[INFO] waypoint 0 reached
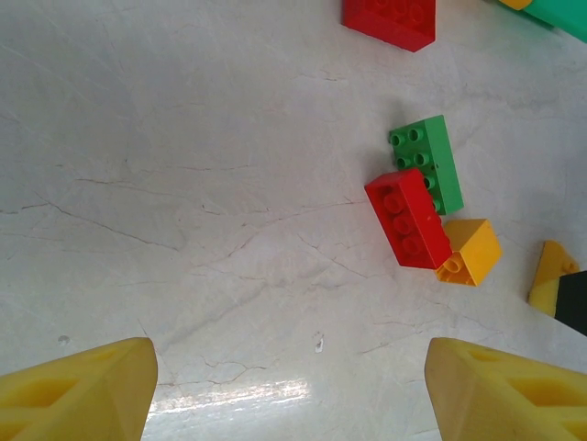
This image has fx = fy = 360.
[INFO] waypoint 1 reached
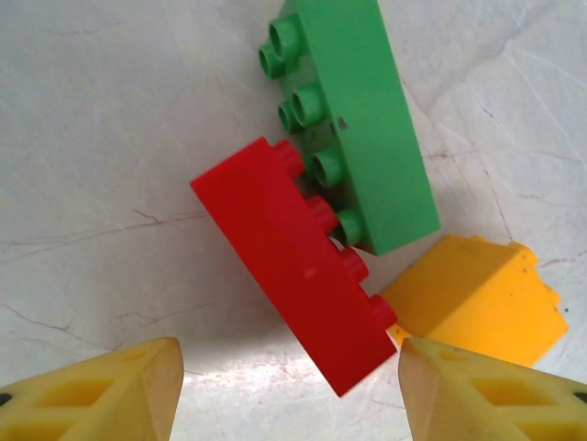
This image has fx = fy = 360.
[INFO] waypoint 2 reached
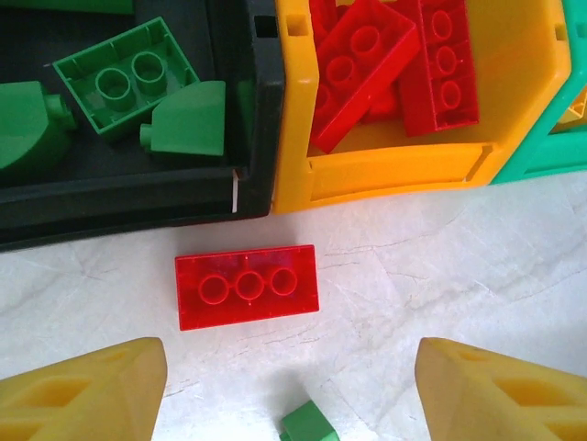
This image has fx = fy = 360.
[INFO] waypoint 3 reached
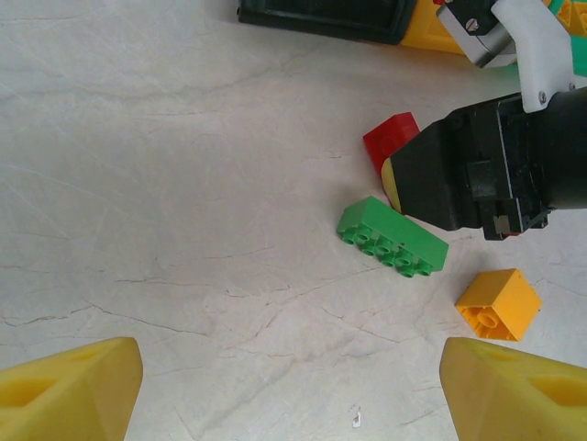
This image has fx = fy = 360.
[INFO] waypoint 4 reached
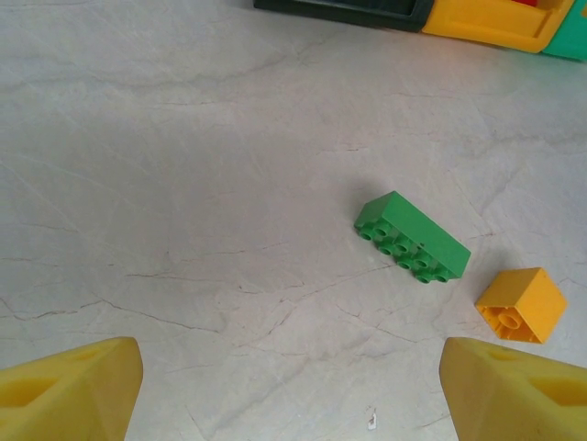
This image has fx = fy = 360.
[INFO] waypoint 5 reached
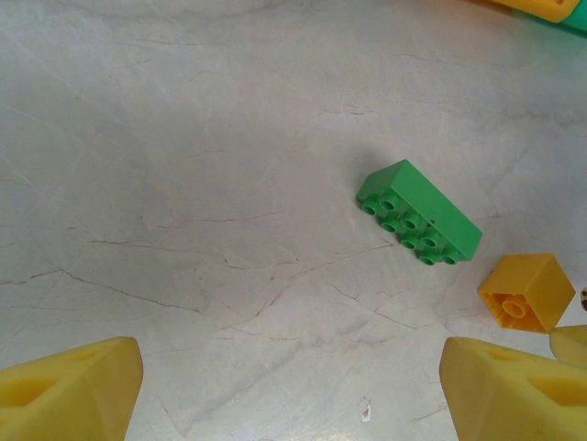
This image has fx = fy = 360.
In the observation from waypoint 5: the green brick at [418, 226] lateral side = right
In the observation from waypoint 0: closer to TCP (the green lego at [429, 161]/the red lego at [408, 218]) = red lego
